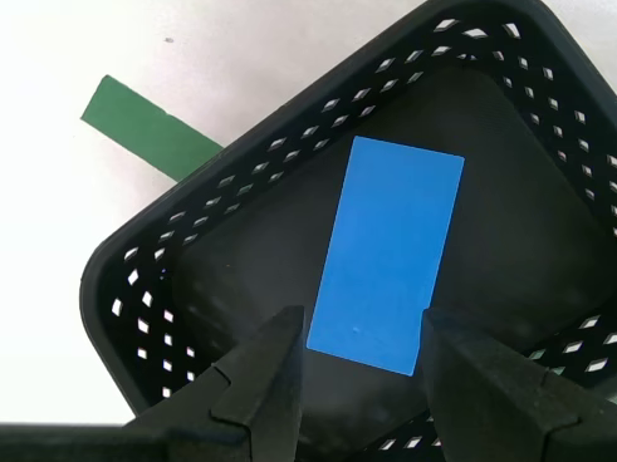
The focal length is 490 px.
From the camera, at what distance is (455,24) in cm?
16.3

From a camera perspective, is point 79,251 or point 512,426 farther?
point 79,251

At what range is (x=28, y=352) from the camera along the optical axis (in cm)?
22.7

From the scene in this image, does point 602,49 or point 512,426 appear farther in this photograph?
point 602,49

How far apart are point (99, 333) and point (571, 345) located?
0.168 m

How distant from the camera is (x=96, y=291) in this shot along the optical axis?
16.5 cm

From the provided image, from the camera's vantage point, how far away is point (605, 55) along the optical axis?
0.635 feet

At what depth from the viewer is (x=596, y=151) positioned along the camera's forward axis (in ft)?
0.535

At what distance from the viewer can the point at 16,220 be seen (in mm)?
230

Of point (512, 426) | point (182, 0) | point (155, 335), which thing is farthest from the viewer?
point (182, 0)

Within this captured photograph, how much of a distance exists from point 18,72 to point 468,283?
0.743 feet

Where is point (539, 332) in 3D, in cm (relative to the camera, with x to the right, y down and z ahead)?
(9.3, 4.1, 19.1)

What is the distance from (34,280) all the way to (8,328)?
2.6 cm

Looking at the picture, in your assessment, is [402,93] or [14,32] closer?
[402,93]

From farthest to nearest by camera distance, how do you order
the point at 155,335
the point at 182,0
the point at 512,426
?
the point at 182,0
the point at 155,335
the point at 512,426

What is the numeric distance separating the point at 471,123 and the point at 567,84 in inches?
1.83

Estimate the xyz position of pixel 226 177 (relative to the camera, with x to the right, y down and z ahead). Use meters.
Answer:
(-0.028, -0.018, 0.170)

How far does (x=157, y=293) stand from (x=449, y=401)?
147 millimetres

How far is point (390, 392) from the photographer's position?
19.8cm

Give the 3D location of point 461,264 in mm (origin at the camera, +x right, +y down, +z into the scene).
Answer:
(62, 14, 196)

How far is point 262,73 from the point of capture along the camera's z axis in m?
0.214

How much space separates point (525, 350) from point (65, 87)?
23.3cm

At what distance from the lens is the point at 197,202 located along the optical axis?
17.5 cm
